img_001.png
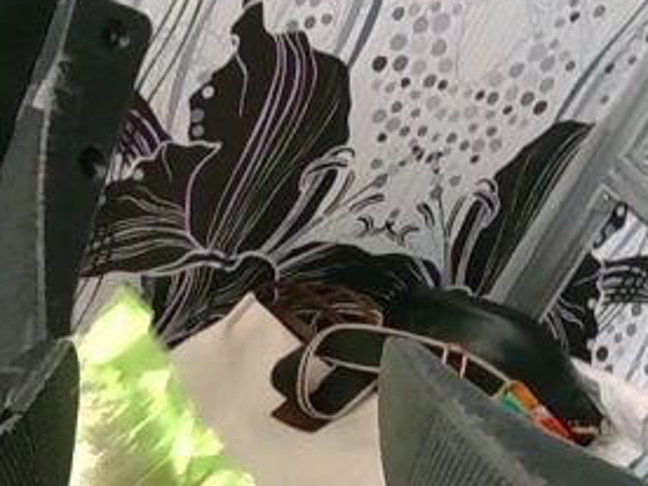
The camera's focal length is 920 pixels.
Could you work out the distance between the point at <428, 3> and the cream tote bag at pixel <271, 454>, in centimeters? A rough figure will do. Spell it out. forty-one centimetres
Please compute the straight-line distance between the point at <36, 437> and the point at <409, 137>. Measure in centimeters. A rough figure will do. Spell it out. seventy-seven centimetres
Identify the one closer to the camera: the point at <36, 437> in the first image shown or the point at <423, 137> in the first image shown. the point at <36, 437> in the first image shown
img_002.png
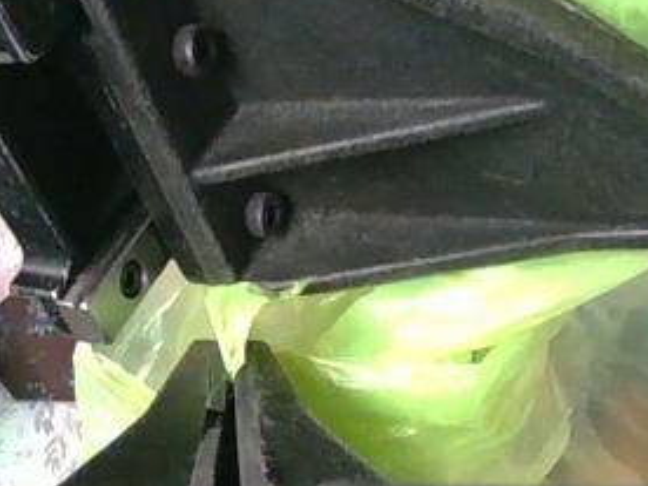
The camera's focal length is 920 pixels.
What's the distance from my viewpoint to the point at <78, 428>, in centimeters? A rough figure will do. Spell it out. fifty-nine centimetres
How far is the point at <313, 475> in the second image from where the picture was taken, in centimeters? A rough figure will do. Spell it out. nine centimetres
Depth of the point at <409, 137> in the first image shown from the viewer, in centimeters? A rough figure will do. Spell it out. eighty-seven centimetres
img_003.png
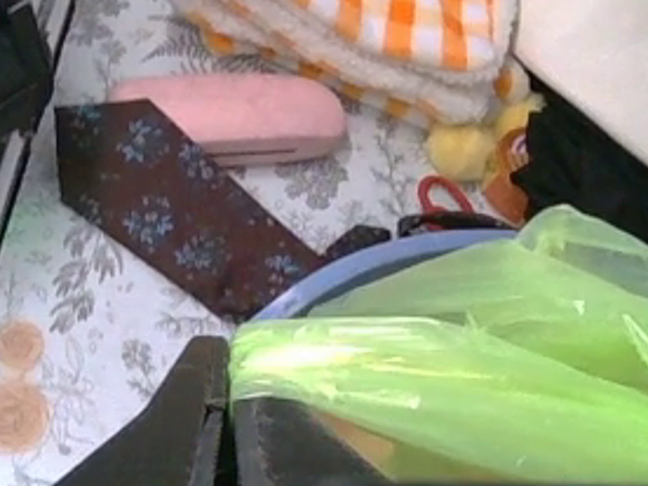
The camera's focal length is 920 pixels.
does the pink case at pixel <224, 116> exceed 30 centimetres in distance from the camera yes
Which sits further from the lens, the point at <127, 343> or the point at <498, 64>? the point at <498, 64>
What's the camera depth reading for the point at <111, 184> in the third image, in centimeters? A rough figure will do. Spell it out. fifty-four centimetres
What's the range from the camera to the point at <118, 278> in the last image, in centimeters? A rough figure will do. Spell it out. fifty-three centimetres
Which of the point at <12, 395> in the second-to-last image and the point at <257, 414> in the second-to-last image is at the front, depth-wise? the point at <257, 414> in the second-to-last image
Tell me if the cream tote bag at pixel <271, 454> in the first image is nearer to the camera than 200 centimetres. yes
